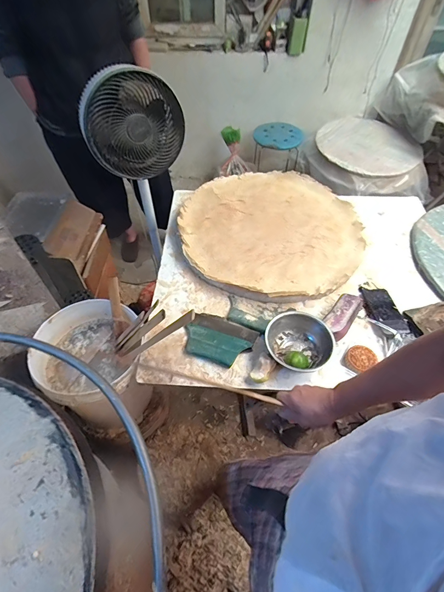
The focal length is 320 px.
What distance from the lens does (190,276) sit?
97.6 cm

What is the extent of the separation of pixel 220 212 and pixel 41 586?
0.999 meters

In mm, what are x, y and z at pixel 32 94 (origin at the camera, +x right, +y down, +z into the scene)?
(-745, -793, 1242)

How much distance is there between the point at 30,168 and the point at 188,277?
1.185 meters

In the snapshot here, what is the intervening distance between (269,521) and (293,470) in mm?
101

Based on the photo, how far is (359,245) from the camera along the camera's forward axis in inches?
40.56

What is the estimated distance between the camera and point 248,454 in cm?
129.0

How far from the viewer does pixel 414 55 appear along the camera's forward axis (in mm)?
1883

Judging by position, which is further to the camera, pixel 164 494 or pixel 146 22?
pixel 146 22

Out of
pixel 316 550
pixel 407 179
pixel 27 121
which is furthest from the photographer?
pixel 407 179

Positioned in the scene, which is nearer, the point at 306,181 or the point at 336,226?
the point at 336,226

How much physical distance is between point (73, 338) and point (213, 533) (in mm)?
859

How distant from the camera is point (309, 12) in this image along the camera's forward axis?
1.749m

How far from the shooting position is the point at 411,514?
0.681 ft

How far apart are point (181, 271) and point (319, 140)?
1518 mm

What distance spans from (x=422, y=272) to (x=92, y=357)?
3.343 ft

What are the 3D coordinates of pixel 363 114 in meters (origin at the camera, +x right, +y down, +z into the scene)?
(0.950, -1.223, 2.132)

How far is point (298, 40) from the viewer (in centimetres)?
184.1

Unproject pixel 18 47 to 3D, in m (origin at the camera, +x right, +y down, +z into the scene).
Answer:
(-0.733, -0.895, 1.139)

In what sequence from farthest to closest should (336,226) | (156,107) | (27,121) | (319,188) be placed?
(27,121) > (319,188) > (336,226) > (156,107)

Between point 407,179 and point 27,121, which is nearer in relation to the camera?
point 27,121

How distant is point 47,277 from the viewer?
1.040m

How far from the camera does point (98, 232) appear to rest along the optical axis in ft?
4.667
